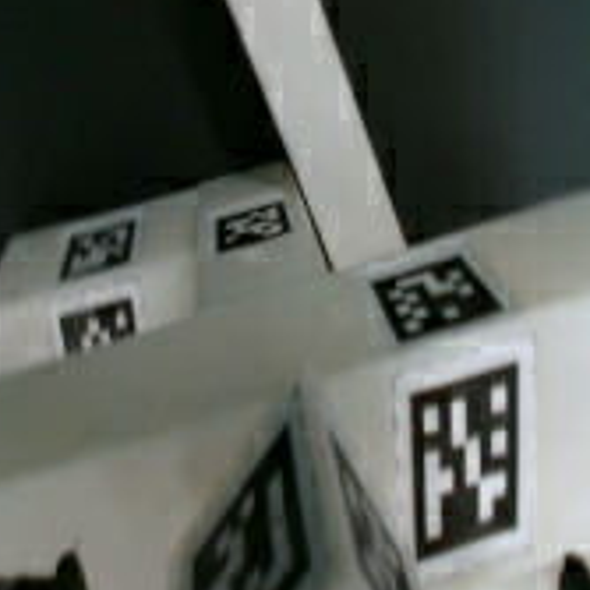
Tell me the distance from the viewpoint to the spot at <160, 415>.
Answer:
104 mm or so.
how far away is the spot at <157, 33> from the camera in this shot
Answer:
Close to 176 mm.
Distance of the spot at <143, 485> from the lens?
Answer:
It's 101 mm away.
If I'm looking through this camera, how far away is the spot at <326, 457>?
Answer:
Depth: 80 mm.
